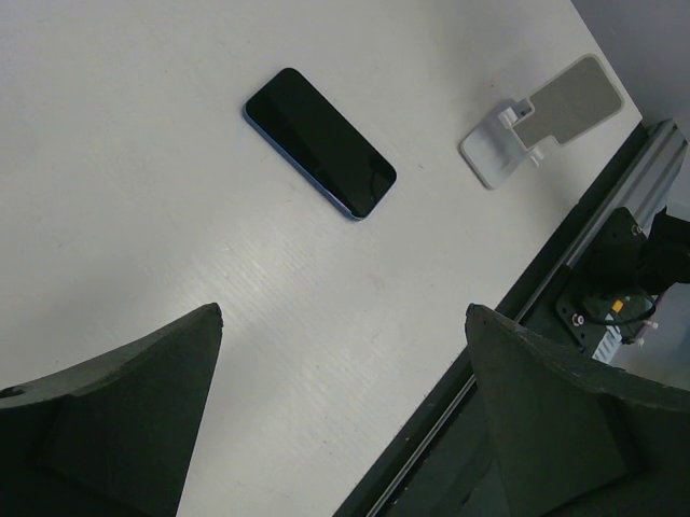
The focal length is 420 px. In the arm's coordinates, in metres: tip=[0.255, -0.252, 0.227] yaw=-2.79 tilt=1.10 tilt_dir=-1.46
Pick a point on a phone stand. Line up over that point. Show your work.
Phone stand: at (580, 97)
Spot straight below the gripper: (234, 325)
Error right in the picture ≈ 0.299 m
Error up in the picture ≈ 0.216 m
Picture right, in the arm's axes = (cos(yaw), sin(yaw)) = (cos(-2.79), sin(-2.79)) = (-0.939, -0.344)
Picture up, in the arm's axes = (-sin(yaw), cos(yaw)) = (0.344, -0.939)
Move = error right * picture right + error up * picture up = 0.299 * (-0.939, -0.344) + 0.216 * (0.344, -0.939) = (-0.206, -0.306) m
Goal = tip + move = (0.255, -0.252) + (-0.206, -0.306) = (0.049, -0.558) m
Distance to move = sqrt((-0.206)^2 + (-0.306)^2) = 0.369 m
Lined up to begin with (within 0.02 m)? 0.369 >= 0.02, so no
